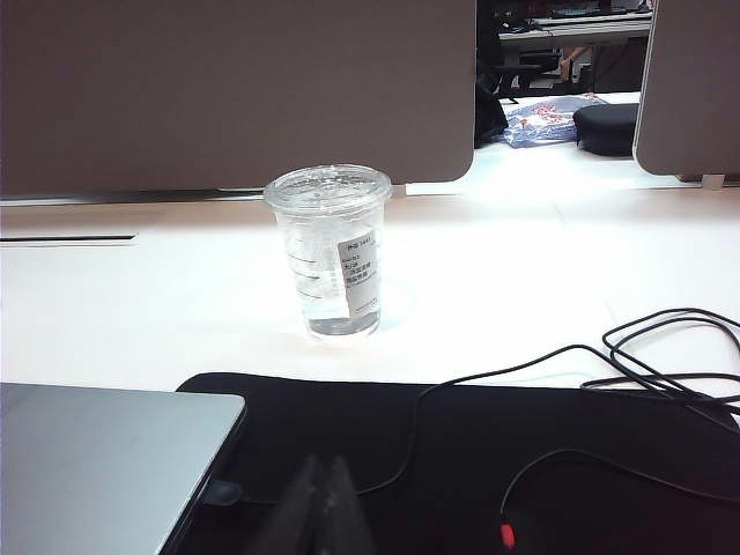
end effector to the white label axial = 27.4 cm
